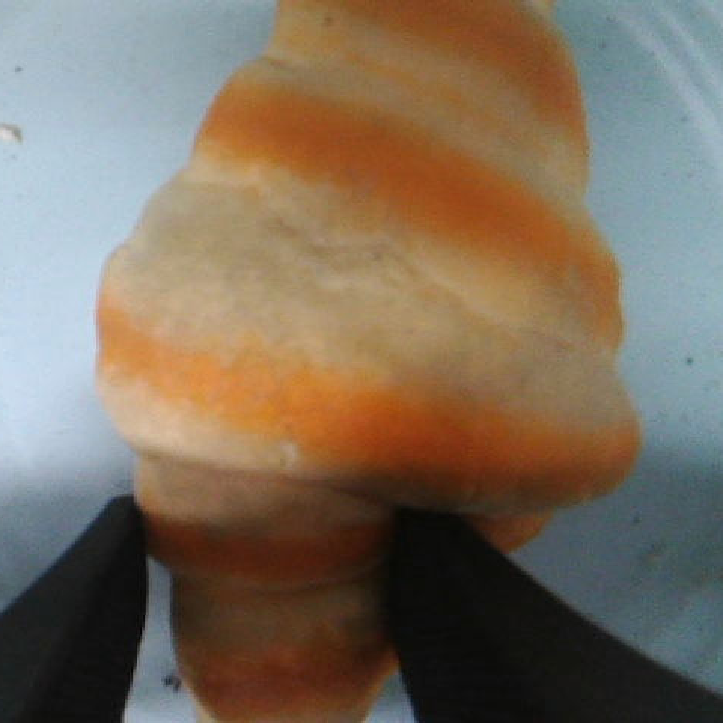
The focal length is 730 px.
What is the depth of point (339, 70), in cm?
9.8
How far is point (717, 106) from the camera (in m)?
0.133
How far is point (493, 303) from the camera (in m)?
0.093
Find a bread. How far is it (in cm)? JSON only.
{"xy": [360, 320], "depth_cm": 8.8}
